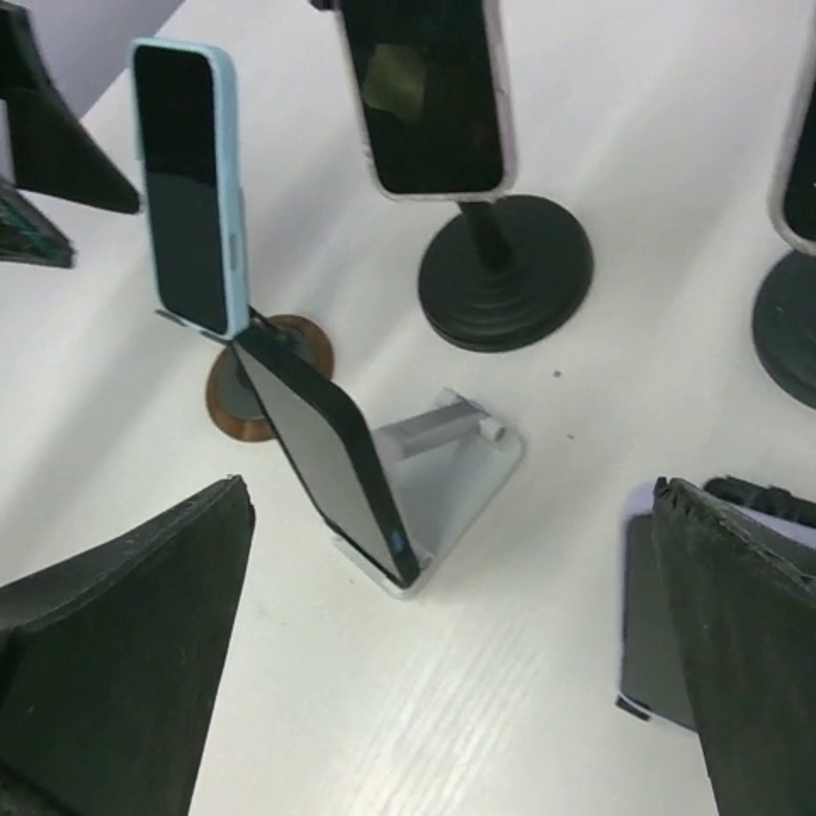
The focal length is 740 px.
### Which side of the blue-cased phone seen at column 182, row 72, left or right from the camera's view, can a gripper come in from sideways with no risk of bumping the black phone seen at column 422, row 43?
A: right
B: left
B

### Is the x-value of the black phone seen at column 422, row 43 larger than that of the blue-cased phone seen at column 182, row 72 in the image?
A: no
B: yes
B

